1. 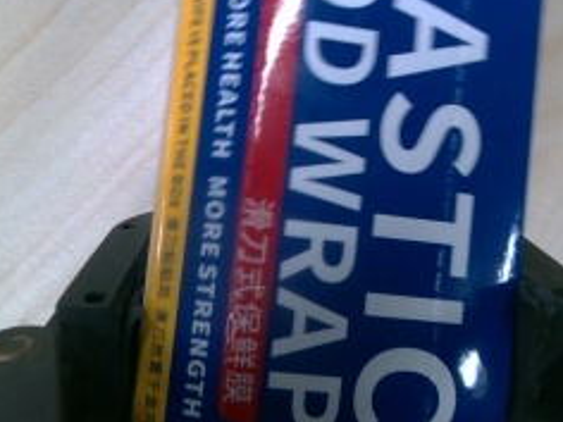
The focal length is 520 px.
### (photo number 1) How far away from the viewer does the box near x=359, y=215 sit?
~2.8 inches

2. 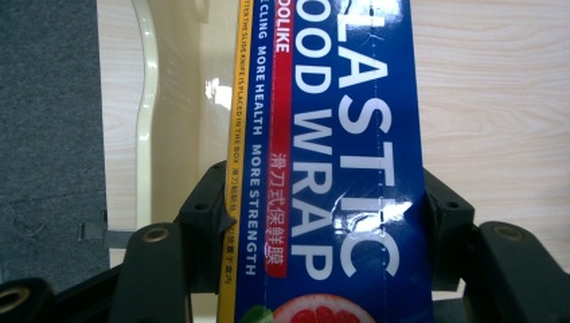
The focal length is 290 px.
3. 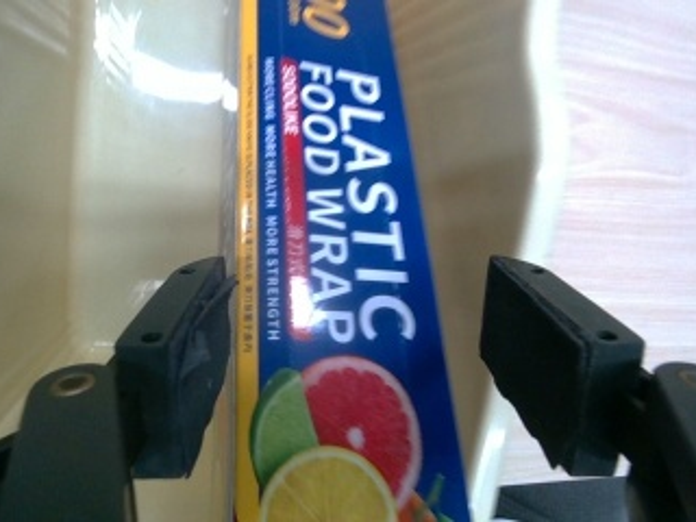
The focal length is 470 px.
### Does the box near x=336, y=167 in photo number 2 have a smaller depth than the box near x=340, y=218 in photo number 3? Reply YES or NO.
YES

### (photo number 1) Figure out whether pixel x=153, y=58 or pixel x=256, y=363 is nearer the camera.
pixel x=256, y=363

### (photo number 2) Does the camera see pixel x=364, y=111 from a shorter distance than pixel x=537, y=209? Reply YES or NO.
YES

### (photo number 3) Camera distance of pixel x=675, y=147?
~12.8 inches

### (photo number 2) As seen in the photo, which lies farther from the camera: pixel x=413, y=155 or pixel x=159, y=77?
pixel x=159, y=77

